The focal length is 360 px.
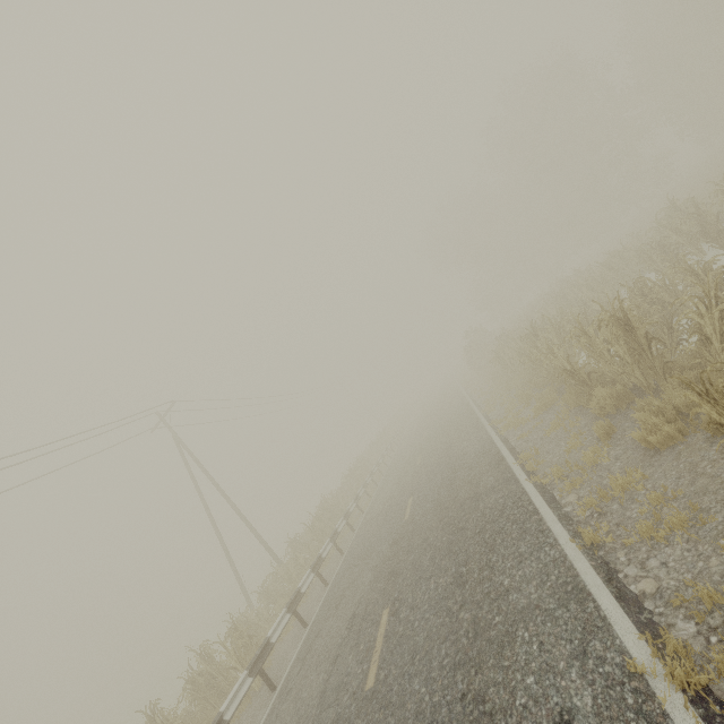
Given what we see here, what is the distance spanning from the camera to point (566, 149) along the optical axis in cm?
3228

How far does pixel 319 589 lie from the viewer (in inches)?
516

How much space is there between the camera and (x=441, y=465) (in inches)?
528

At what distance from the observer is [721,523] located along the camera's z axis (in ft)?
12.3

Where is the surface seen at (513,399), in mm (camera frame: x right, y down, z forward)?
(5958, 1495, 14281)

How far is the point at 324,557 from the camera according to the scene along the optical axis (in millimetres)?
13164

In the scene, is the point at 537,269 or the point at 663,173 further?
the point at 537,269

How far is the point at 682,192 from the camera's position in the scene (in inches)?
1039

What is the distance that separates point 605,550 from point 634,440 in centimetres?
241

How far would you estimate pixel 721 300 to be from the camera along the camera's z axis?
588 centimetres

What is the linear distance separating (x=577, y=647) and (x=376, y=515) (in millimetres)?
12033

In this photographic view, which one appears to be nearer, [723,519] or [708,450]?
[723,519]

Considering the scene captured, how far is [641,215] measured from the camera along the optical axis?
33469 millimetres

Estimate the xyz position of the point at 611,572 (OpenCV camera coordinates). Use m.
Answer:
(2.87, 2.42, 4.16)

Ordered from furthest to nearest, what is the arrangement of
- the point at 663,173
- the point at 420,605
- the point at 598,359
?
the point at 663,173 > the point at 598,359 > the point at 420,605

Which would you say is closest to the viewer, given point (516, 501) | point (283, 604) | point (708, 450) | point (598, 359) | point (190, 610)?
point (708, 450)

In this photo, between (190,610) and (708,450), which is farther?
(190,610)

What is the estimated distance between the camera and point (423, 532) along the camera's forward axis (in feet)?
29.8
